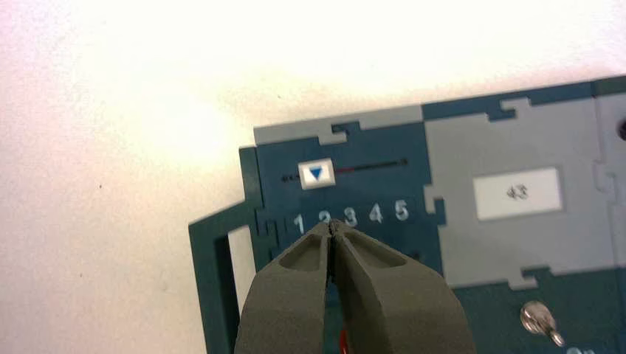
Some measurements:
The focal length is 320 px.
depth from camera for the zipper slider There isn't a zipper slider in this view.
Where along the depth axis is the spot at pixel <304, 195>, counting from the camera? 18.7 centimetres
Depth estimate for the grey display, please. 18.4 centimetres
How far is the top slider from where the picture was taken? 18.6 centimetres
